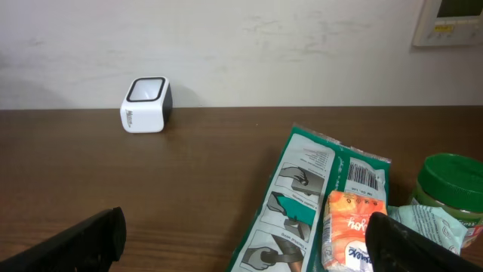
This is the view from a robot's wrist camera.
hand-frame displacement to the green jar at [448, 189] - Right: 199 mm / down: 72 mm / forward: 119 mm
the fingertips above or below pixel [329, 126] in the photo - Below
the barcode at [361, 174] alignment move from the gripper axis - Right: 150 mm / down: 99 mm
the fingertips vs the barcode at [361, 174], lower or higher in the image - Lower
